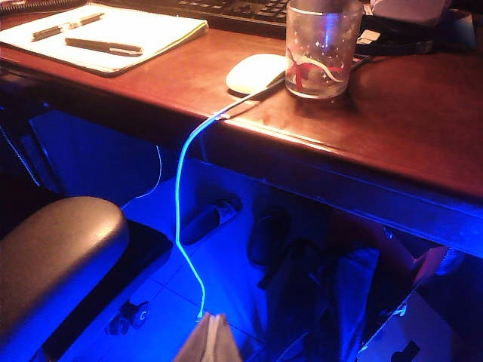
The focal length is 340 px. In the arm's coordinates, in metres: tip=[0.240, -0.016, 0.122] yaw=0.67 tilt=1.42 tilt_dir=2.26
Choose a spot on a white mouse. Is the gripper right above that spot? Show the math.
White mouse: at (256, 73)
Spot straight below the gripper: below the picture
Offset right in the picture ≈ 0.010 m
Offset up in the picture ≈ 0.364 m
Picture right, in the arm's axes = (cos(yaw), sin(yaw)) = (cos(0.67), sin(0.67)) = (0.784, 0.621)
Picture up, in the arm's axes = (-sin(yaw), cos(yaw)) = (-0.621, 0.784)
Move = offset right × picture right + offset up × picture up = 0.010 × (0.784, 0.621) + 0.364 × (-0.621, 0.784) = (-0.218, 0.292) m
New position = tip + move = (0.240, -0.016) + (-0.218, 0.292) = (0.022, 0.276) m
Distance to move = √((-0.218)² + 0.292²) = 0.364 m
Lined up (within 0.02 m)? 0.364 ≥ 0.02, so no
